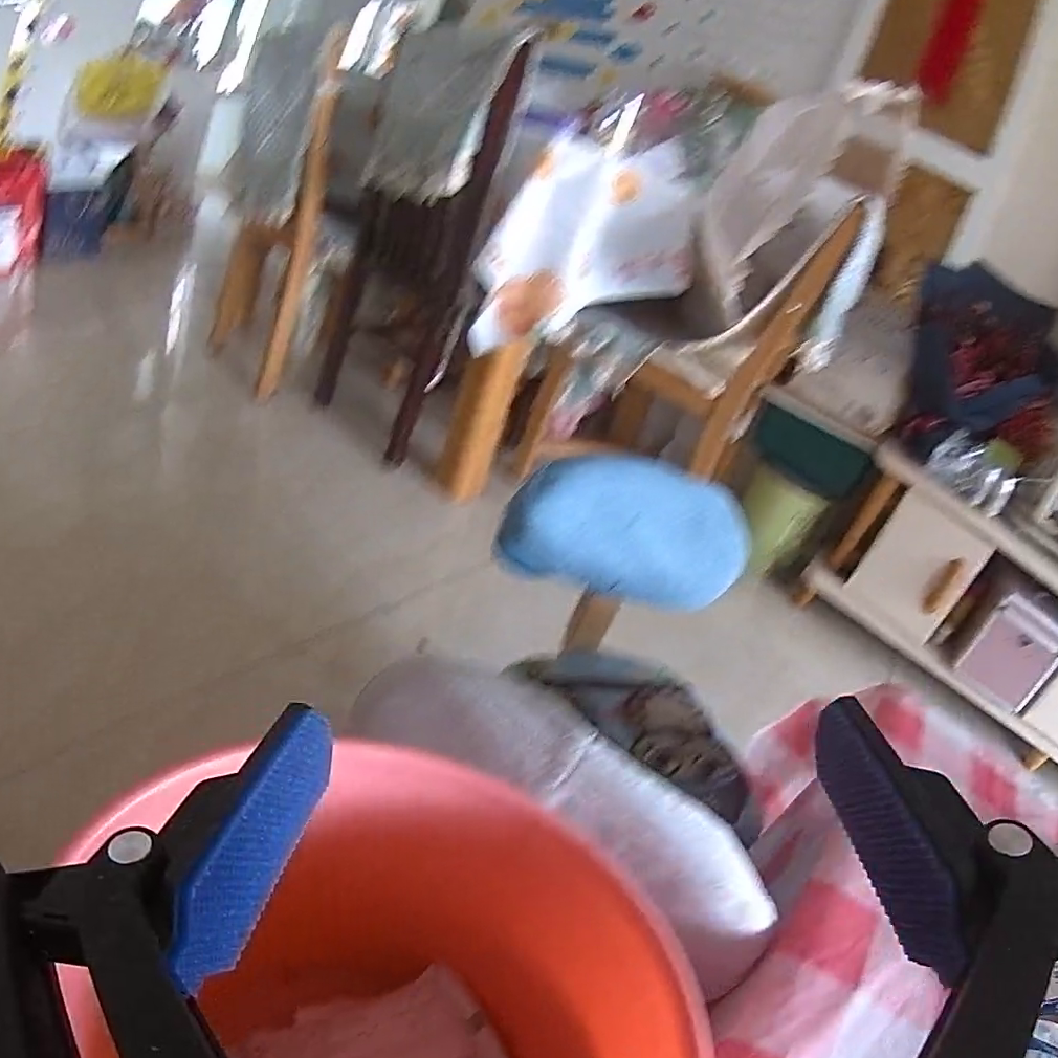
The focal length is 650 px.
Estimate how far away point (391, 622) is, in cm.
100.1
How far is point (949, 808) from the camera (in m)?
0.074
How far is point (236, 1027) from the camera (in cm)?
22.0
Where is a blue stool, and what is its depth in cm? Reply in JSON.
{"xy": [629, 527], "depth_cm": 59.7}
